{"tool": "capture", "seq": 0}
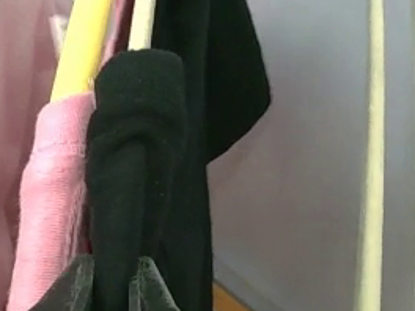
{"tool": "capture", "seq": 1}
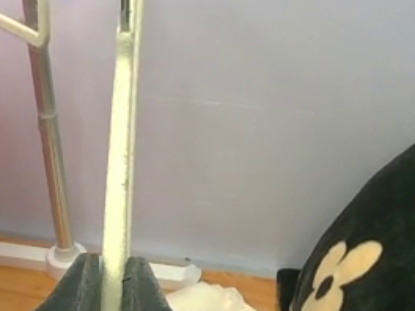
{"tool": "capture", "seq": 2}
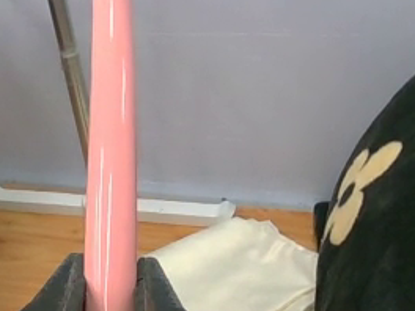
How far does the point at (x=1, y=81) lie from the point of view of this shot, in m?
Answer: 0.896 m.
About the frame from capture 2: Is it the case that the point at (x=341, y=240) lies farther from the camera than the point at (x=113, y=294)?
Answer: Yes.
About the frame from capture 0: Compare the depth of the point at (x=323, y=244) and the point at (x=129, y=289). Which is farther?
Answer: The point at (x=323, y=244).
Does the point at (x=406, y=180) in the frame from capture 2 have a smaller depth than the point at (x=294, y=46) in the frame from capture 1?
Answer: Yes.
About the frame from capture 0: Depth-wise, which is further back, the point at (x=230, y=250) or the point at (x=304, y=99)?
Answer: The point at (x=230, y=250).
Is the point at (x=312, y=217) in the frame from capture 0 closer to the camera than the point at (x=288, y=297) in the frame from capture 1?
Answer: Yes.
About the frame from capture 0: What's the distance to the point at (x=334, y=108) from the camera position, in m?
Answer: 0.503 m.
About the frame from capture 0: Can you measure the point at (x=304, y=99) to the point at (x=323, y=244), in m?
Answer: 0.147 m.
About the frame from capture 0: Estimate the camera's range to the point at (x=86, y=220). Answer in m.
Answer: 0.154 m.
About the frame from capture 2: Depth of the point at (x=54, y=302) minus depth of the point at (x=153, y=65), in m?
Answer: -0.729 m.
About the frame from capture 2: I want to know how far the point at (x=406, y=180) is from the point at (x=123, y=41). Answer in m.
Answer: 0.324 m.
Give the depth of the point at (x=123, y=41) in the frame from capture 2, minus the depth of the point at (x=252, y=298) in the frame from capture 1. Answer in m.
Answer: -0.654 m.
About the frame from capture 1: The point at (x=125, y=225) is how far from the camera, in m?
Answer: 0.152 m.
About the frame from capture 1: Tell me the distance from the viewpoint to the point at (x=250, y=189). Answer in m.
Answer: 0.841 m.
